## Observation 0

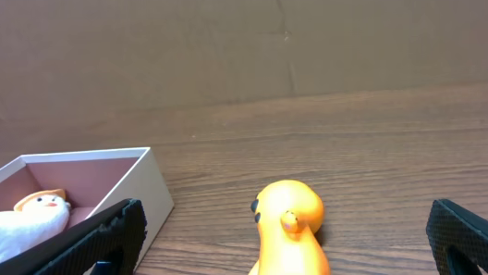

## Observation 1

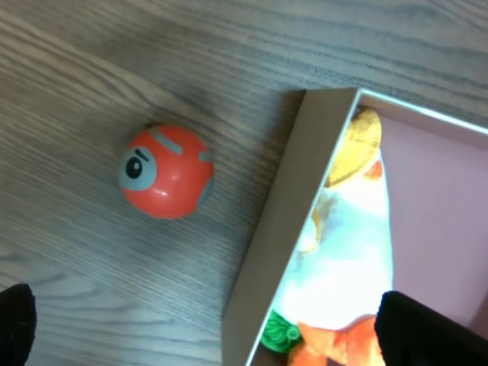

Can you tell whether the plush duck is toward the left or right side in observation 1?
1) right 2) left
1)
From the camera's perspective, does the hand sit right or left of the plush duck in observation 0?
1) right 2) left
1)
